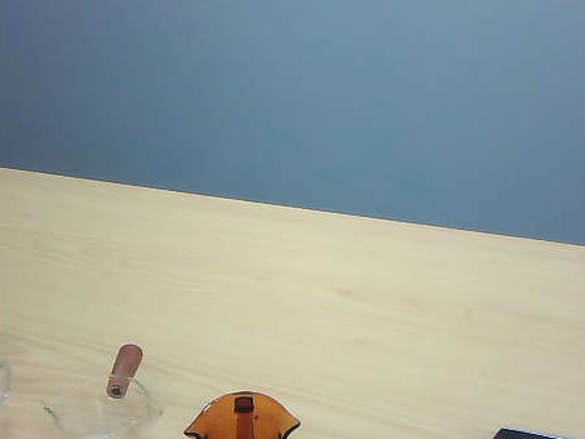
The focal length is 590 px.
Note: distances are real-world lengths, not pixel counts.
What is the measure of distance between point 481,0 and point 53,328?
55.3cm

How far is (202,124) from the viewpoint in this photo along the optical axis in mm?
799

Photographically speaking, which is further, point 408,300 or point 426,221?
point 426,221

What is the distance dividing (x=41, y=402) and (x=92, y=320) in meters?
0.111

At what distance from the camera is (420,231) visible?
76.2 centimetres

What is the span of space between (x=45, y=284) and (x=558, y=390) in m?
0.509

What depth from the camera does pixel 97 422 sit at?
1.468ft

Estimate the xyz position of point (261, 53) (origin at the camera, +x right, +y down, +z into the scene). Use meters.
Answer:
(-0.038, -0.203, 0.733)

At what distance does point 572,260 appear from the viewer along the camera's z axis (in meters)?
0.704

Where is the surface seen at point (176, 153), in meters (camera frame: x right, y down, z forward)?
(-0.163, -0.093, 0.831)

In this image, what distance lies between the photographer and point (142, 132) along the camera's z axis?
82.9cm

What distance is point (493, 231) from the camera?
0.761m

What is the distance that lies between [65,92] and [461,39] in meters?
0.531

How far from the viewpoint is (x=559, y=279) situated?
0.662m

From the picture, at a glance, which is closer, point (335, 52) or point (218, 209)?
point (335, 52)

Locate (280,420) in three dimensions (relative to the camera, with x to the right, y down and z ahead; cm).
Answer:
(-0.8, 13.1, 37.6)

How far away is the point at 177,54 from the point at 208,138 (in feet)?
0.371

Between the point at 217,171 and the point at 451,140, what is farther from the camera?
the point at 217,171

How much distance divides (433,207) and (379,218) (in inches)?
2.85

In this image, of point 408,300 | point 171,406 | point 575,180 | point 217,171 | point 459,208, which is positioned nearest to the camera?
point 171,406

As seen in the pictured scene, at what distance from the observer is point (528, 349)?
0.544 metres

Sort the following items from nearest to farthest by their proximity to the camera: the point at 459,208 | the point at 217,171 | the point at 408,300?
the point at 408,300 < the point at 459,208 < the point at 217,171

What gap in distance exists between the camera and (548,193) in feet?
2.366
